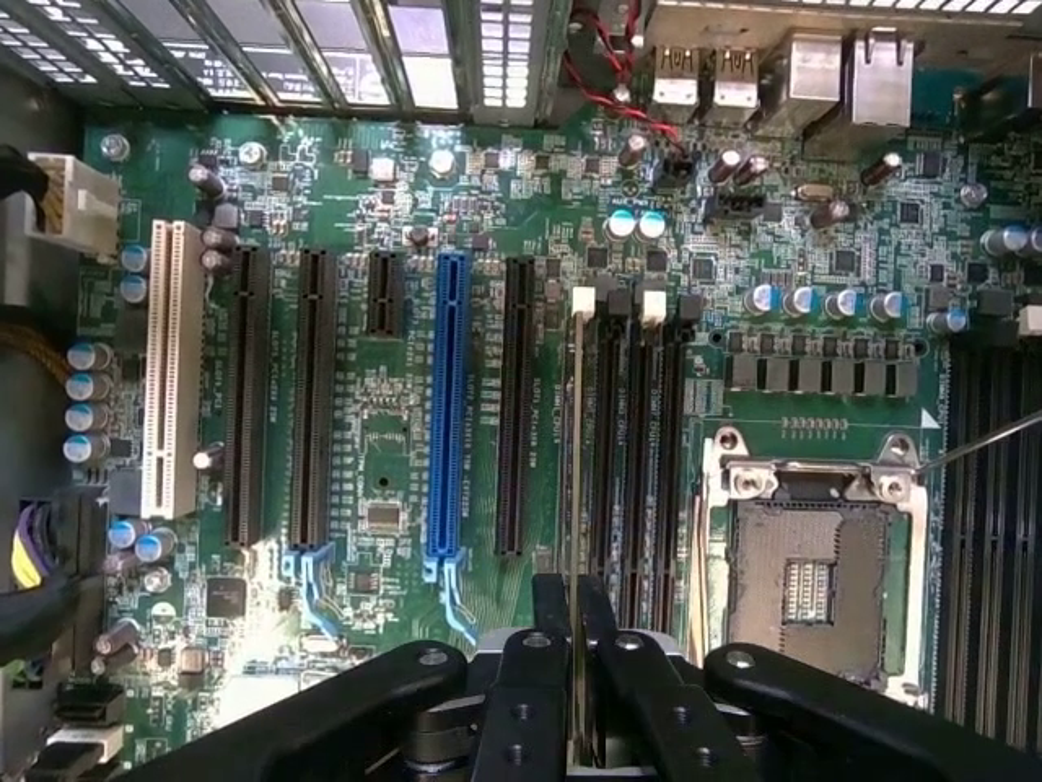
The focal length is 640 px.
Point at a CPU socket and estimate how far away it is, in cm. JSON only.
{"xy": [809, 577], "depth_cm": 20.1}
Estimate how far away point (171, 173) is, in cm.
19.5
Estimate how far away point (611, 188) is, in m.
0.201
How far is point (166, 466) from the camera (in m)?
0.181
